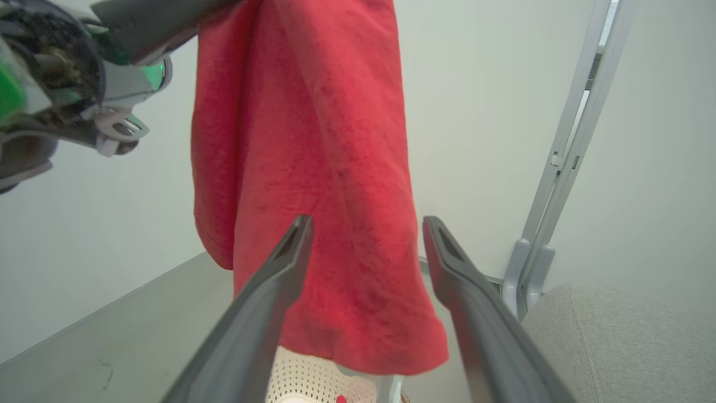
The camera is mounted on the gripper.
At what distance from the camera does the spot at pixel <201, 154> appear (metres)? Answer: The depth is 0.136 m.
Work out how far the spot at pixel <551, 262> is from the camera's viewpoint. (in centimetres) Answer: Somewhere near 77.8 cm.
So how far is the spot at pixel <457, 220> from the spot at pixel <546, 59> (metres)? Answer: 0.480 m
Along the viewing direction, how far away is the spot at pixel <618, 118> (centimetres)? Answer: That's 62.1 cm.
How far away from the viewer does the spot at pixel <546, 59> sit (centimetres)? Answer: The depth is 65.0 cm.
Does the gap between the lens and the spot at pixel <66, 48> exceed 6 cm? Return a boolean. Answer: true
